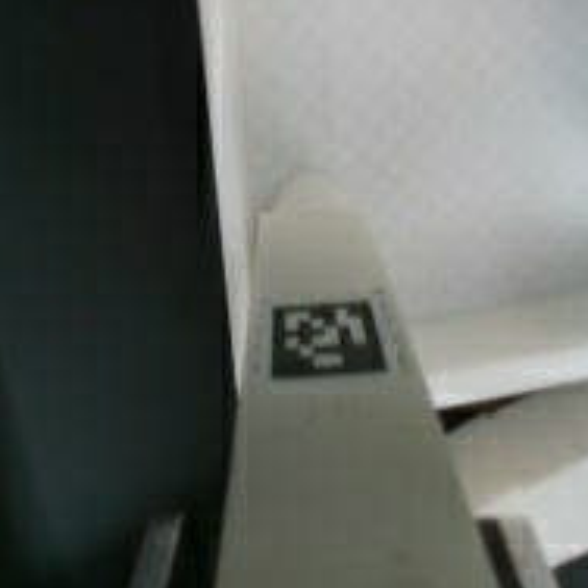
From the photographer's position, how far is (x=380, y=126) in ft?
0.55

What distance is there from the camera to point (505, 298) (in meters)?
0.18

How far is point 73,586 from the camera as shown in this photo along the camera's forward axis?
20.1 cm

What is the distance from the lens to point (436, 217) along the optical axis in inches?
6.85

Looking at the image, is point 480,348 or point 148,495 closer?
point 480,348

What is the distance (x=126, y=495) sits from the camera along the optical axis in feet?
0.64

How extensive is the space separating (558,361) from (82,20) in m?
0.17

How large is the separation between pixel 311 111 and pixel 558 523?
111 millimetres

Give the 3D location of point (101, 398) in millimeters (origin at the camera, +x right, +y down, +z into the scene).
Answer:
(-72, 22, 186)

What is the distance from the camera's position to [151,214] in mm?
173

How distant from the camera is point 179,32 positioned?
0.531 feet

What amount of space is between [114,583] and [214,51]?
0.14 m

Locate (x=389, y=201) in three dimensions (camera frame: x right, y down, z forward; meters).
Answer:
(0.033, -0.018, 0.169)

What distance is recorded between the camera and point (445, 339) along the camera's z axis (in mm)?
159

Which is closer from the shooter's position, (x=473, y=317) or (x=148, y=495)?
(x=473, y=317)

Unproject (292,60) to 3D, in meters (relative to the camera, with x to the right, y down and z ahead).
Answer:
(-0.001, -0.044, 0.164)

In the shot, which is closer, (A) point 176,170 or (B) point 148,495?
(A) point 176,170

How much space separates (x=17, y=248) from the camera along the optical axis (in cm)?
17.5

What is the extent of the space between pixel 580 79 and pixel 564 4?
16 millimetres

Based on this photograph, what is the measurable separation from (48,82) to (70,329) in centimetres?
4.9

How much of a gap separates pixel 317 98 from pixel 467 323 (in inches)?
2.64
